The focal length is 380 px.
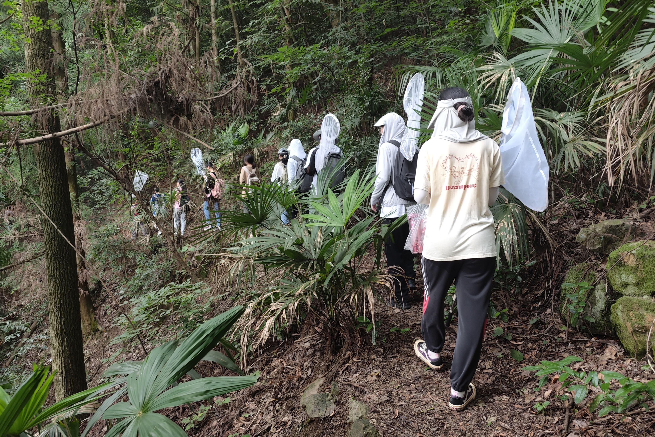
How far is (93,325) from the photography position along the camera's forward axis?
8680 mm

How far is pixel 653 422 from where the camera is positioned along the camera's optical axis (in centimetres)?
214

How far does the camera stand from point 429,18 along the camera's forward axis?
8234mm

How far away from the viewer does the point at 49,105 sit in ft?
14.0

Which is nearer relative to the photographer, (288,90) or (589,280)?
(589,280)

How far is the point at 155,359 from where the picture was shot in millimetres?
2053

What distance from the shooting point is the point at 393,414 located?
261 centimetres

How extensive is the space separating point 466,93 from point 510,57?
4415 mm

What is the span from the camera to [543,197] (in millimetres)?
2492

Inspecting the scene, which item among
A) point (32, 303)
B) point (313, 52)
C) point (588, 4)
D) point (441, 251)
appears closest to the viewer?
point (588, 4)

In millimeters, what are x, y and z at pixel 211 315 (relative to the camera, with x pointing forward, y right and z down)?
(5137, -1577, 1316)

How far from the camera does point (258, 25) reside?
10.6 metres

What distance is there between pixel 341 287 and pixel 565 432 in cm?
176

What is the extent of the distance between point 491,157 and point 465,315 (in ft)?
3.33

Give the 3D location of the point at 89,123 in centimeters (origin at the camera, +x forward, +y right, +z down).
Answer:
(408, -256, -103)

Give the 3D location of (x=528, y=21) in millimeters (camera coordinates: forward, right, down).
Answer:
(5152, 2729, -2669)

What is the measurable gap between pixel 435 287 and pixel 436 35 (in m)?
6.46

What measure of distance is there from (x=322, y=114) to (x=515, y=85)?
7379 millimetres

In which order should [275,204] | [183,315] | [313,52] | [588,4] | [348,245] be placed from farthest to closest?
[313,52]
[183,315]
[275,204]
[348,245]
[588,4]

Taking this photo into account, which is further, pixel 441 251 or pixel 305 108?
pixel 305 108

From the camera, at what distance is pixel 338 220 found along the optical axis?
296cm

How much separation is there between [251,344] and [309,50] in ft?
21.7

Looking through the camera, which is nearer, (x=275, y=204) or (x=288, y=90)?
(x=275, y=204)
